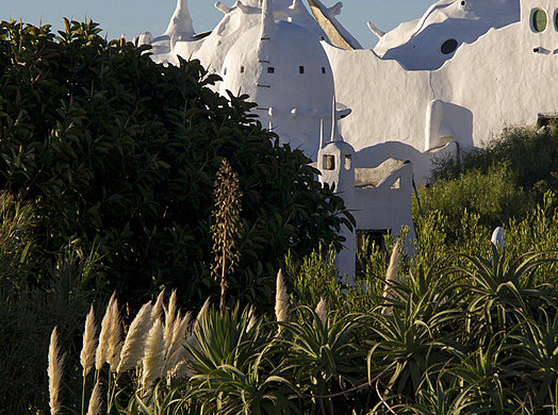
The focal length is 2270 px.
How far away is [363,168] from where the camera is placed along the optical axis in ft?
196

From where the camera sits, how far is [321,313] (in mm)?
13019

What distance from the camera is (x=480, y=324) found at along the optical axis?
12214 millimetres

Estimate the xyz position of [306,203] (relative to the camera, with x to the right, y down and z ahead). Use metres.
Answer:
(0.30, -0.04, 24.84)

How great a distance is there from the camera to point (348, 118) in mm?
76615

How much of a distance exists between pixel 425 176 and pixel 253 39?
43.8 feet

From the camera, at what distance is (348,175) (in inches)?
1947

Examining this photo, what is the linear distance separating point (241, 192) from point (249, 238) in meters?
0.46

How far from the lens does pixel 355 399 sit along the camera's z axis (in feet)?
40.1

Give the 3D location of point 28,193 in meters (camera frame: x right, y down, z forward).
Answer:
(-2.39, -0.14, 21.78)

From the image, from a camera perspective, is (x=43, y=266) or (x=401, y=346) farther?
(x=43, y=266)

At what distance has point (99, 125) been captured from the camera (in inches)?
866

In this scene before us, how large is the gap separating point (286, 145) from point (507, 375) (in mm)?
13849

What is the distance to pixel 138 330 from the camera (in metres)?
12.8

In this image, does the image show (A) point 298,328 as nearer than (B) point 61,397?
Yes

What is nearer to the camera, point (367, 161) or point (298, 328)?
point (298, 328)

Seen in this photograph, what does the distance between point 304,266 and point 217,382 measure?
27.6 ft

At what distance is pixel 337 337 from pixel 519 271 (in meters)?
1.13

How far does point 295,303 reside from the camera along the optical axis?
16770 millimetres

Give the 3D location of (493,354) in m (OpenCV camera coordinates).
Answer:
(1.10, 0.75, 11.57)

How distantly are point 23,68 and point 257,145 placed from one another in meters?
3.34

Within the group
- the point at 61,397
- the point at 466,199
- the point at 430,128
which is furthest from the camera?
the point at 430,128

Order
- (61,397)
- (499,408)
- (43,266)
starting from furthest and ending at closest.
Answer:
1. (43,266)
2. (61,397)
3. (499,408)
